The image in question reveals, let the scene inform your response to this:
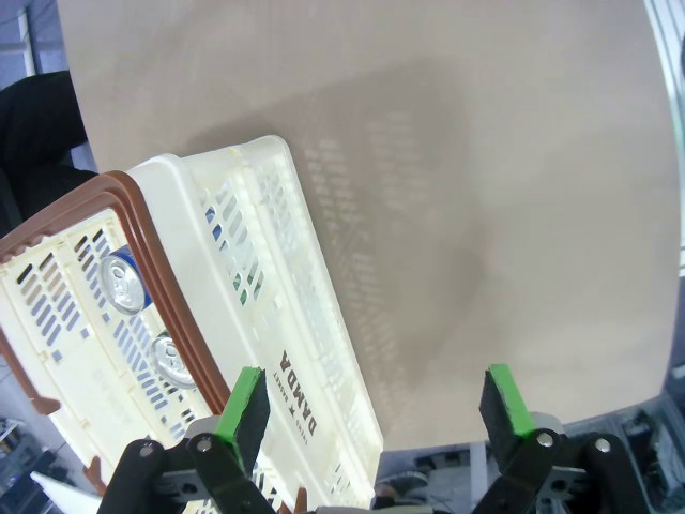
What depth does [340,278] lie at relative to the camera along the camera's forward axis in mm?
373

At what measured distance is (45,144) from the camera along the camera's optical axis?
1.915 ft

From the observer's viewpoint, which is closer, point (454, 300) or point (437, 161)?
point (437, 161)

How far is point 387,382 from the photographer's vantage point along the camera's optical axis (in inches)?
16.11

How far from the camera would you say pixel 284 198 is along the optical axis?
1.028 feet

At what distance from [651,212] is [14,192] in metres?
0.898

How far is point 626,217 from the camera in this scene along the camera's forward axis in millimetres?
286

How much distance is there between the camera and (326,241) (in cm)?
36.1

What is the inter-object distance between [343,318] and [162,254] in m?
0.250

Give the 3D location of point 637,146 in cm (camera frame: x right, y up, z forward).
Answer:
(26.1, 10.4, 26.0)

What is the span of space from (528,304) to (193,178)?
0.308m

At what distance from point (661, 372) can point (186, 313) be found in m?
0.487

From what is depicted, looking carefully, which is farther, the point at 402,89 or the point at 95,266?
the point at 95,266

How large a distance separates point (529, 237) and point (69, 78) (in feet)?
2.817

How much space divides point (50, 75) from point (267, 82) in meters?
0.617

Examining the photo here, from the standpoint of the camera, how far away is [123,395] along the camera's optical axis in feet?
1.209

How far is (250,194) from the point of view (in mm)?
255

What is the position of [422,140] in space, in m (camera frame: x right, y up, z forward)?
(0.067, 0.102, 0.307)

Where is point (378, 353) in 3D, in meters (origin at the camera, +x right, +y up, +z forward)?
(0.039, -0.094, 0.397)

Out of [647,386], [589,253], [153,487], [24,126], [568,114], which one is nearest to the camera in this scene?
[153,487]

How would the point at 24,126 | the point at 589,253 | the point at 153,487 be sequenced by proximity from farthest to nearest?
the point at 24,126 → the point at 589,253 → the point at 153,487

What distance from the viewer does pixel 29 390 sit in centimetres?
25.8

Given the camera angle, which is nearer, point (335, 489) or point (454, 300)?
point (335, 489)
